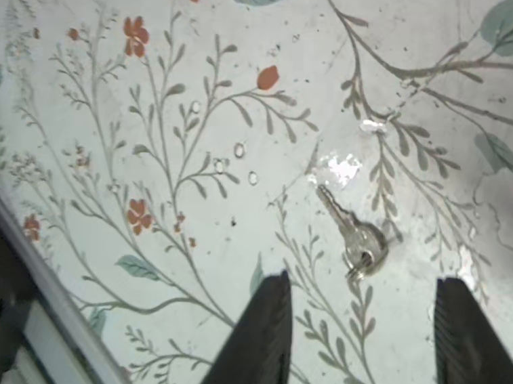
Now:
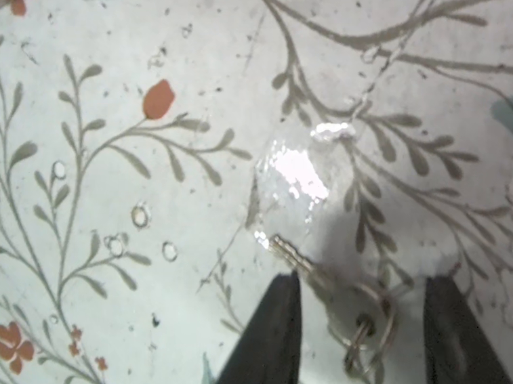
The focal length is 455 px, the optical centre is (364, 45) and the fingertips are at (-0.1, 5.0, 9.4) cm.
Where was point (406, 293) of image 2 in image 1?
[397, 245]
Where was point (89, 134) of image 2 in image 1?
[219, 88]
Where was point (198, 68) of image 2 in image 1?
[297, 63]
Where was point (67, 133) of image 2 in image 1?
[206, 84]
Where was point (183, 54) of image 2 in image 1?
[289, 52]
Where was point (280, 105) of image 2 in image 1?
[343, 101]
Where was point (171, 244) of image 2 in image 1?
[254, 174]
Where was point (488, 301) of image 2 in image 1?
[448, 264]
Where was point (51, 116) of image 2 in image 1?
[198, 71]
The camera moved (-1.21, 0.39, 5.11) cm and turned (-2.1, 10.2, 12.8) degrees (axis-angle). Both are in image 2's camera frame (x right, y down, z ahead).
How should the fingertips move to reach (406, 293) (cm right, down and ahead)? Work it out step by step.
Match in image 1: (397, 245)
Lens distortion: small
With the camera's turn undone = (397, 245) rotated by (2.1, -10.2, -12.8) degrees = (357, 221)
Parallax in y = 221 - 293 = -72 px
Pixels from centre = 221 - 45 = 176 px
Depth = (focal length · move down - pixels from centre · move ahead) / parallax = (455 · 0.39 - 176 · 5.11) / (-72) = (177.45 - 899.36) / (-72) = -721.91 / (-72) = 10.0 cm
Right of the camera ≈ 0.9 cm
Down from the camera ≈ 5.1 cm
Offset = (right, down, depth) - fingertips = (0.9, 5.1, 10.0) - (-0.1, 5.0, 9.4) = (1.0, 0.1, 0.6) cm
Would the fingertips close on that exact spot? yes
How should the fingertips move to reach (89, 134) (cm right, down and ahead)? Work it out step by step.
Match in image 1: (219, 88)
Lens distortion: small
With the camera's turn undone = (219, 88) rotated by (2.1, -10.2, -12.8) degrees = (138, 117)
Parallax in x = 138 - 89 = 49 px
Pixels from centre = 138 - 364 = -226 px
Depth = (focal length · move right - pixels from centre · move ahead) / parallax = (455 · (-1.21) - (-226) · 5.11) / 49 = (-550.55 - (-1154.86)) / 49 = 604.31 / 49 = 12.3 cm
Right of the camera = (x - centre x) · depth / focal length = (89 - 364) · 12.3 / 455 = -7.4 cm
Down from the camera = (y - centre y) · depth / focal length = (134 - 45) · 12.3 / 455 = 2.4 cm
Offset = (right, down, depth) - fingertips = (-7.4, 2.4, 12.3) - (-0.1, 5.0, 9.4) = (-7.3, -2.6, 2.9) cm
Would the fingertips close on that exact spot? no
